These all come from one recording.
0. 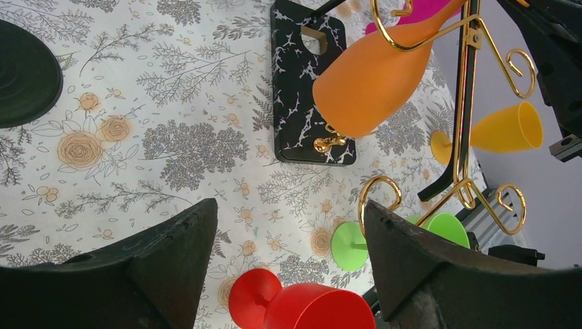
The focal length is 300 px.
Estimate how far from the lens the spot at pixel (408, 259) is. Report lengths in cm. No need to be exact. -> The spot at pixel (408, 259) sits about 9cm away.
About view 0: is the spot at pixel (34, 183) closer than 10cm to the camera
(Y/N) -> N
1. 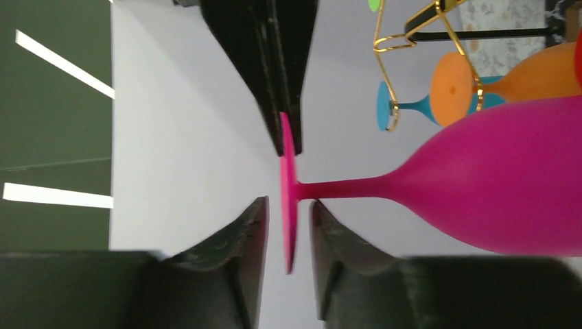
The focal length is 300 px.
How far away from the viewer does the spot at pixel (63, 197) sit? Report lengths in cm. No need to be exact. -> It's roughly 128cm from the lens.
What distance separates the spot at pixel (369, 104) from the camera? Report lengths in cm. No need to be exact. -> I'd say 72cm.
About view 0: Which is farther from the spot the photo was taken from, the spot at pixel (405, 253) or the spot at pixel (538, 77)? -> It would be the spot at pixel (538, 77).
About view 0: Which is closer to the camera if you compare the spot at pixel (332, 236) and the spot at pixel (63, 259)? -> The spot at pixel (63, 259), I think.
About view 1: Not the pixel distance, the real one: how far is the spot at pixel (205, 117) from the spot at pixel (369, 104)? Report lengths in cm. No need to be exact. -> roughly 42cm
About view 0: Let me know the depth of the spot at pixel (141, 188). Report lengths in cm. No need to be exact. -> The camera is 33cm from the spot at pixel (141, 188).
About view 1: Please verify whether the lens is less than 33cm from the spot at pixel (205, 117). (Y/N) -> N
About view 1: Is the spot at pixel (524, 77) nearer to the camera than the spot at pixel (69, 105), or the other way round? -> The spot at pixel (524, 77) is nearer.
